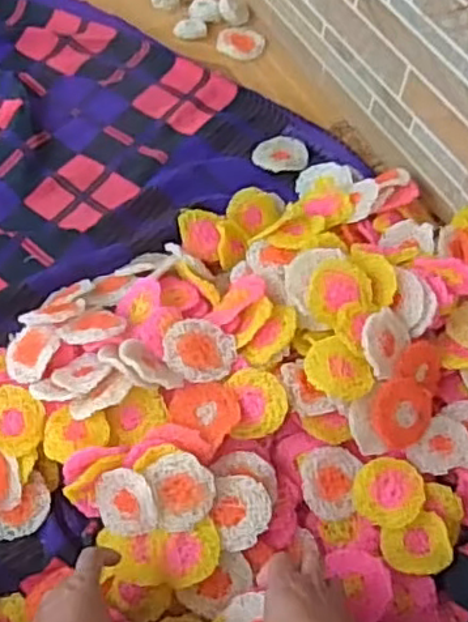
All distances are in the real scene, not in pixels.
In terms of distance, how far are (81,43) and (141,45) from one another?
82 millimetres

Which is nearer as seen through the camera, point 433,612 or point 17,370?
point 433,612

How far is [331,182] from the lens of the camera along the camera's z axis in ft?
3.045

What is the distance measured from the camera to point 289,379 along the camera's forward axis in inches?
28.46

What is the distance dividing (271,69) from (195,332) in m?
0.465

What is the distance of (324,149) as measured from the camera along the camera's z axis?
0.966m

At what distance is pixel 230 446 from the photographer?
28.67 inches

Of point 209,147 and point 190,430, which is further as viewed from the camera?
point 209,147

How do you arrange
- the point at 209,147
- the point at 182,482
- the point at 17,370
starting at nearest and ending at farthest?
the point at 182,482, the point at 17,370, the point at 209,147

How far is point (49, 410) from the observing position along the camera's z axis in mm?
725

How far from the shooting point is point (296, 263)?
778 millimetres

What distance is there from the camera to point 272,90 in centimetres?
104.0

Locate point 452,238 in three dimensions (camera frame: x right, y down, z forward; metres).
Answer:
(0.217, -0.072, 0.812)

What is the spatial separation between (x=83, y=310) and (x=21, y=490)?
18.5cm

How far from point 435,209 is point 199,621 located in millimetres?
527

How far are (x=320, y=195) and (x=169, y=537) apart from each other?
43.8 centimetres

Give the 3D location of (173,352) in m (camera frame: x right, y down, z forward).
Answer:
(-0.058, 0.039, 0.731)

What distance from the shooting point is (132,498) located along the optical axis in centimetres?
67.6

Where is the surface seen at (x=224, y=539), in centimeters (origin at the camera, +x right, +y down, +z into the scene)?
(-0.9, 19.9, 67.4)

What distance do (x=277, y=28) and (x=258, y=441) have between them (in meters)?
0.603

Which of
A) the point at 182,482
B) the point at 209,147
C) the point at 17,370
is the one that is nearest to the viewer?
the point at 182,482

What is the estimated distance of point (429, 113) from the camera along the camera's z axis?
872mm

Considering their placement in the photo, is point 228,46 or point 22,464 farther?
point 228,46
